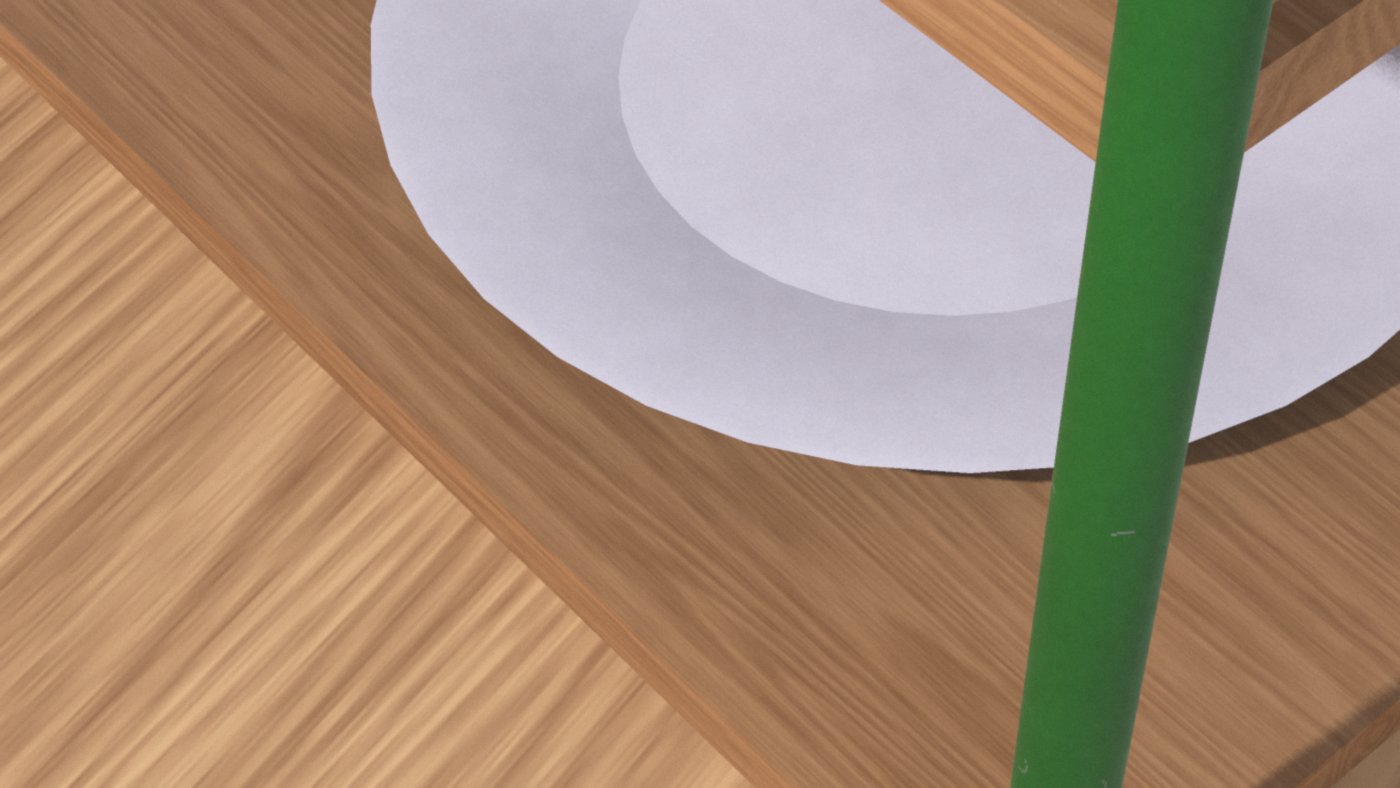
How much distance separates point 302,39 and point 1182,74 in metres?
0.285

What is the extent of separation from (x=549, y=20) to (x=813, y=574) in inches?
4.64

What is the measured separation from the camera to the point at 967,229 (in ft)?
1.553

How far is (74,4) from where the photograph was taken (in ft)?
1.689

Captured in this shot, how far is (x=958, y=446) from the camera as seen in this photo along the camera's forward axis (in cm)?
43.0

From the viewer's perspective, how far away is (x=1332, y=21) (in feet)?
0.889

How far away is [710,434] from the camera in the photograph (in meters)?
0.452

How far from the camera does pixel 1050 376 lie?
444mm

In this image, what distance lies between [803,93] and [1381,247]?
100 millimetres

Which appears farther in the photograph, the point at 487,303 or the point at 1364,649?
the point at 487,303

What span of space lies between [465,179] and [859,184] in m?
0.065

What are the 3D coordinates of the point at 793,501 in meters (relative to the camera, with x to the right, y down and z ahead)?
(0.014, 0.016, 0.443)

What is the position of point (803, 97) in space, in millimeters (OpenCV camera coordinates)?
(17, -50, 493)

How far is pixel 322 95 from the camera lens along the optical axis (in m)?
0.500

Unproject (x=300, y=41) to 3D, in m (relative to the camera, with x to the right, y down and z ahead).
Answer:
(-0.069, -0.061, 0.508)

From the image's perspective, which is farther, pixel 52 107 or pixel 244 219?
pixel 52 107

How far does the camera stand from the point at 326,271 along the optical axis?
0.474 meters

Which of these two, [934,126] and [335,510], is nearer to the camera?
[335,510]

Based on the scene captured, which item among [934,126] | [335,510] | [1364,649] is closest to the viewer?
[1364,649]

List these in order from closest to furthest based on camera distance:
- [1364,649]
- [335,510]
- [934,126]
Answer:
[1364,649], [335,510], [934,126]

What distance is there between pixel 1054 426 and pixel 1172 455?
0.144 meters

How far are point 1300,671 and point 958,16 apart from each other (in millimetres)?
174

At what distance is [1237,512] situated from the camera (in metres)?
0.441
